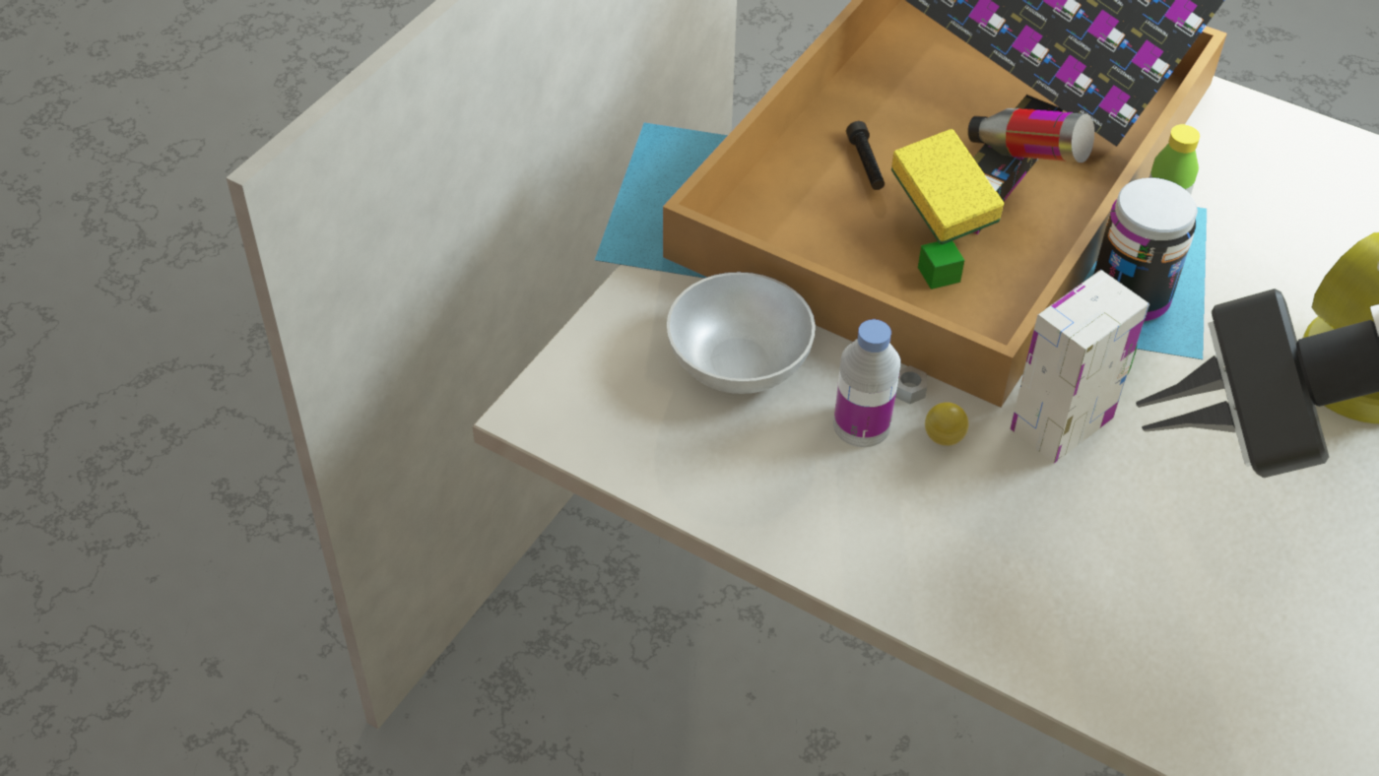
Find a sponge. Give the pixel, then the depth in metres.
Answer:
(947, 186), 1.810 metres

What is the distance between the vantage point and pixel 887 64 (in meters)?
2.06

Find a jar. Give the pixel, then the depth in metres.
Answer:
(1149, 240), 1.705 metres

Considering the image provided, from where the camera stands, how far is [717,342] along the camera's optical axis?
176.3 cm

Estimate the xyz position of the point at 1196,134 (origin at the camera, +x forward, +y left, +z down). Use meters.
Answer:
(1.776, -0.526, -0.263)

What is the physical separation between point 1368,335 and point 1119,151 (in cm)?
62.7

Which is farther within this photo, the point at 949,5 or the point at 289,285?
the point at 949,5

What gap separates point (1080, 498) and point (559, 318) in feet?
3.00

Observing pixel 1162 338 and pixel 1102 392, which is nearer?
pixel 1102 392

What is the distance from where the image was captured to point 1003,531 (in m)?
1.62

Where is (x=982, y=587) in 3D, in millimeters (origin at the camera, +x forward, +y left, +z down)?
(1574, -270, 184)

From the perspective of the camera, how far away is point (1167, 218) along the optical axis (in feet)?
5.59

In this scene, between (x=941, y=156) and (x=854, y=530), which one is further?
(x=941, y=156)

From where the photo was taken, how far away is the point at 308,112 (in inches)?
66.01

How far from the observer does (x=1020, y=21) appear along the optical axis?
75.39 inches

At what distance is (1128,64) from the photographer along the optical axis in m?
1.89

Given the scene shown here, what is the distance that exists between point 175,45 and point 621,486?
2.10m

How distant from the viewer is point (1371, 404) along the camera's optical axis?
5.523 feet

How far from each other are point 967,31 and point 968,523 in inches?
24.31
